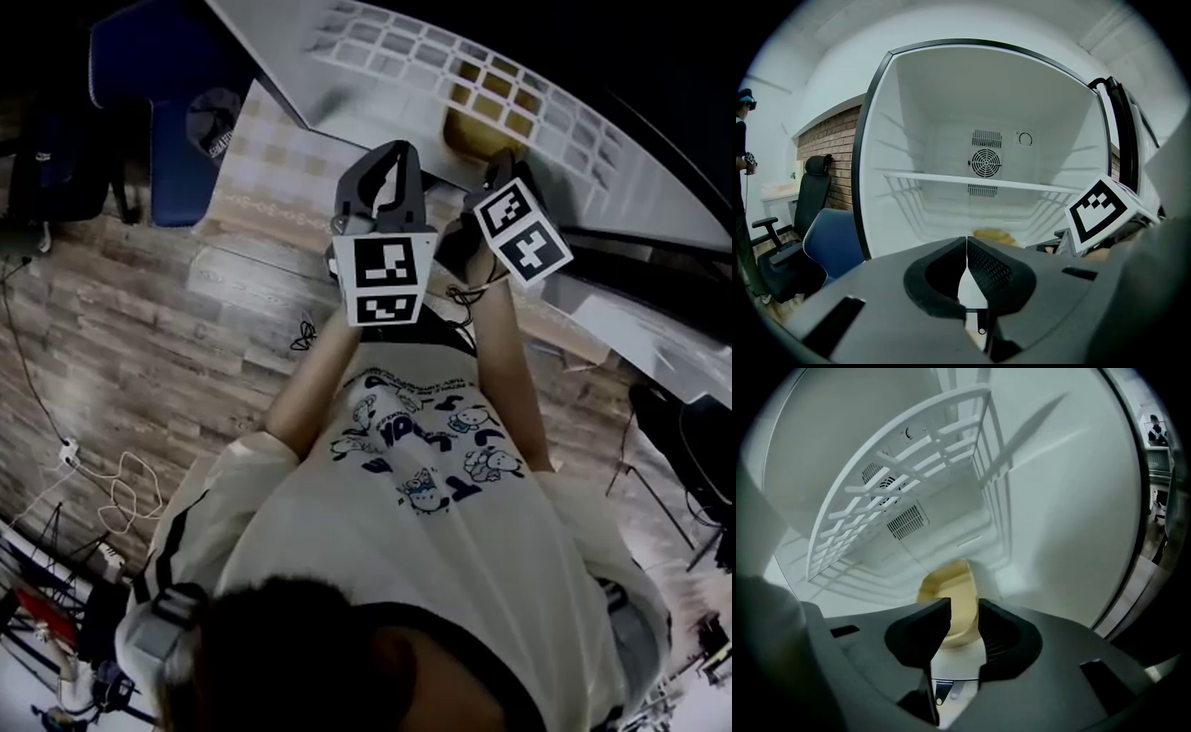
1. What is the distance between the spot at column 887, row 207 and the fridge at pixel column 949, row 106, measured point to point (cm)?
~27.5 cm
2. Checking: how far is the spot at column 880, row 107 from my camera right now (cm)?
11.2 cm or so.
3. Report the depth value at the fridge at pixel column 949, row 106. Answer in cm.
I'd say 24.6 cm.
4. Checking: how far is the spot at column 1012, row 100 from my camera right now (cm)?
It's roughly 19.4 cm from the lens.
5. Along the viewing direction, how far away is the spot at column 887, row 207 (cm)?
Approximately 16.0 cm.
